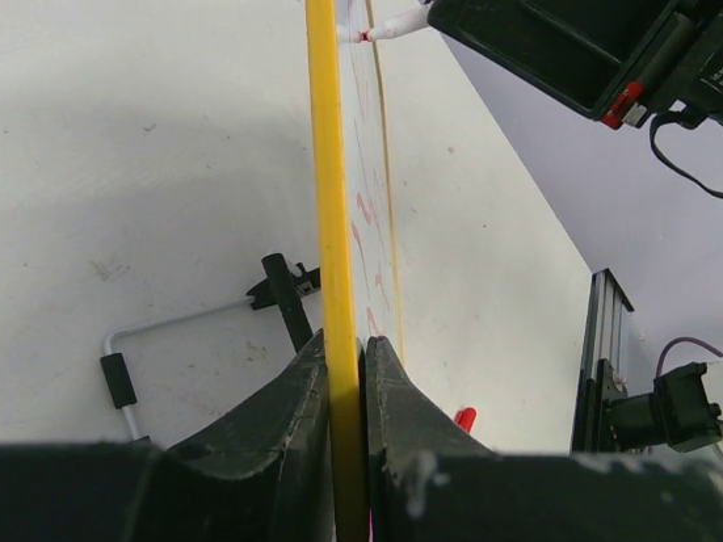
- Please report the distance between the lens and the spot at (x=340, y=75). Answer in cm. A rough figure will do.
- About 12 centimeters from the camera.
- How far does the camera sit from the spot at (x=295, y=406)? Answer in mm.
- 92 millimeters from the camera.
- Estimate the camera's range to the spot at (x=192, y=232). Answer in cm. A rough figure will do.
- I'd estimate 35 centimeters.
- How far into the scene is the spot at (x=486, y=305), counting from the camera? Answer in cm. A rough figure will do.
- I'd say 59 centimeters.
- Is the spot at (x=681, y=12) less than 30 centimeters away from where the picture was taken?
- yes
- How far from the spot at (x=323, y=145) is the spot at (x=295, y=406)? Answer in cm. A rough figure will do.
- Approximately 6 centimeters.
